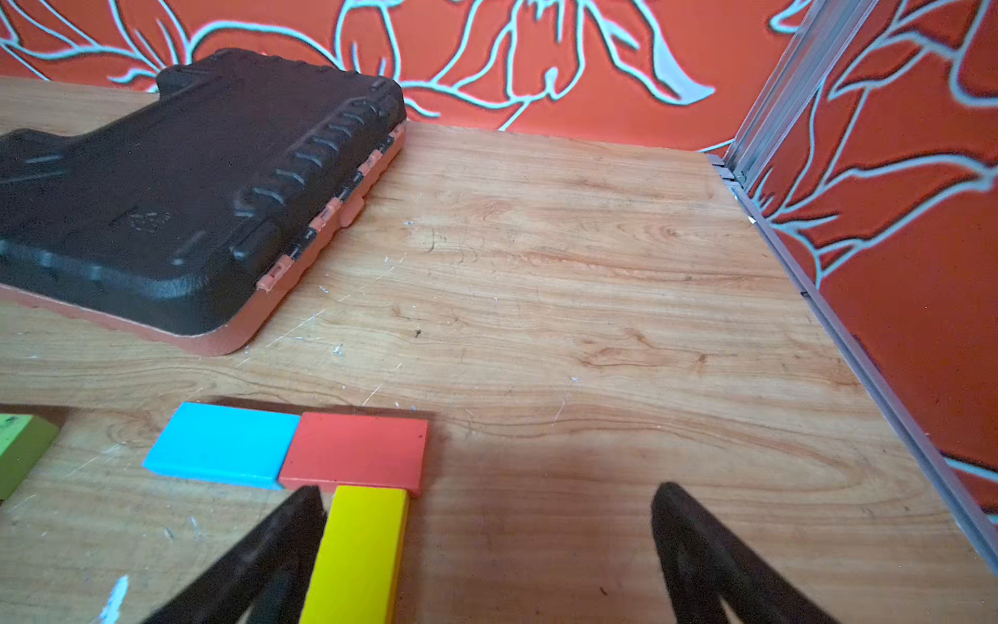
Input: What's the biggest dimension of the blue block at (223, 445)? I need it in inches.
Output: Somewhere around 2.3 inches.
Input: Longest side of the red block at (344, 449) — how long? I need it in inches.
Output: It comes to about 2.4 inches.
